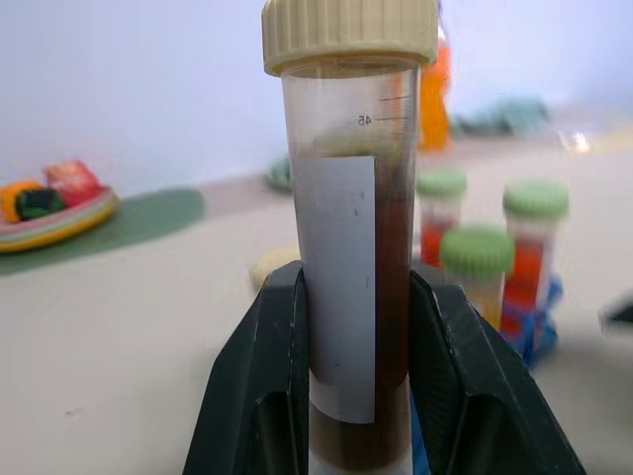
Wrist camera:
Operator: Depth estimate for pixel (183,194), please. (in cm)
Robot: 65 centimeters.
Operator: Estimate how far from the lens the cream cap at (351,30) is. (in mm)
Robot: 63 millimeters.
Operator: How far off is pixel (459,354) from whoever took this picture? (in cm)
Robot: 6 centimeters.
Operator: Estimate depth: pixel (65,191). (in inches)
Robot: 22 inches.
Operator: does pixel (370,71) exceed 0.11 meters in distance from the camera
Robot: No.
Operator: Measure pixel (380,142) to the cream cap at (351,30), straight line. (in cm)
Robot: 2 centimeters.
